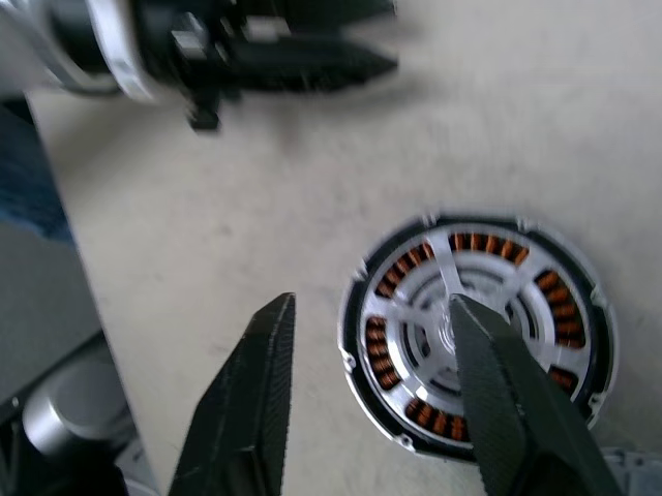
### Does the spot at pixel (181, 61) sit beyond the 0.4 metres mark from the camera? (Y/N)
N.

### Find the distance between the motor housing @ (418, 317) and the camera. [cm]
The camera is 14.1 centimetres from the motor housing @ (418, 317).

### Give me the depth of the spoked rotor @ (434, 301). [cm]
Around 14.1 centimetres.

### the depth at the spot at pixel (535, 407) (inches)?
Approximately 2.5 inches.

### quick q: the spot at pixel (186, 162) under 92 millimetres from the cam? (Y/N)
N.

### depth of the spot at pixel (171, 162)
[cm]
22.6 centimetres, roughly.

